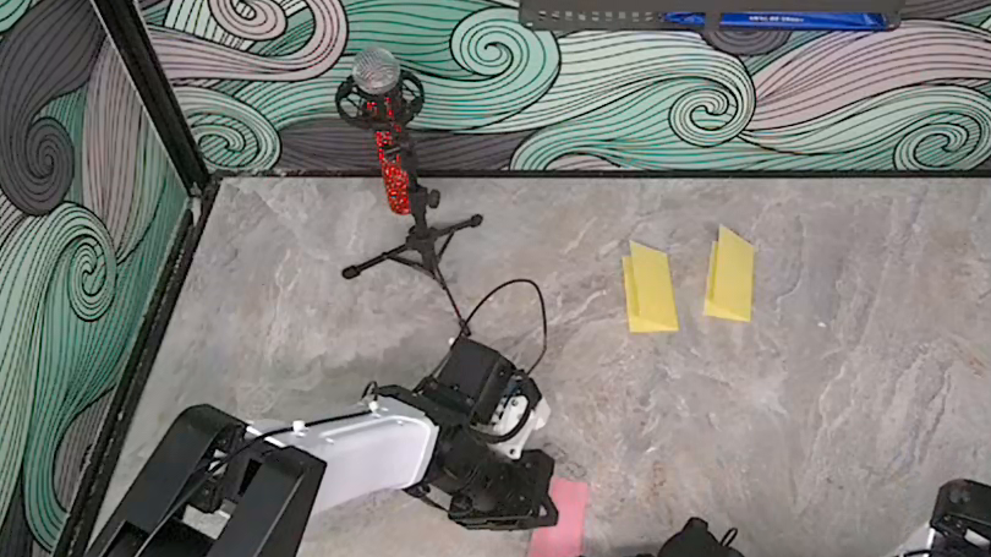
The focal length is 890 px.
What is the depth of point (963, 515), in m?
0.52
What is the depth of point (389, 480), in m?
0.65
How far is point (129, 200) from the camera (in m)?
1.11
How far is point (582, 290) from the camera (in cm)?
110.8
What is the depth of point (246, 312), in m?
1.09
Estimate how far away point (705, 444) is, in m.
0.97
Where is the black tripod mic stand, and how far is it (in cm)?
(390, 98), 97.9 cm
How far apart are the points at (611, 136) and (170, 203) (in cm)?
61.5
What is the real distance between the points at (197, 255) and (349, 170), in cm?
23.7
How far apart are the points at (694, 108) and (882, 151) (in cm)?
28.1
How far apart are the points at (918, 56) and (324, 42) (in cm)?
75.1
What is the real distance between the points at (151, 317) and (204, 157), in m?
0.24
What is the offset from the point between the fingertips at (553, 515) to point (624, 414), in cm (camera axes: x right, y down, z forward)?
7.7, -8.8, 8.8
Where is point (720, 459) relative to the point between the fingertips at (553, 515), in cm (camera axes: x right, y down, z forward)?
17.9, -4.6, 5.0
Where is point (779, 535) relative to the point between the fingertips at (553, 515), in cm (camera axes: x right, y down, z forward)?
23.1, 1.8, -0.6
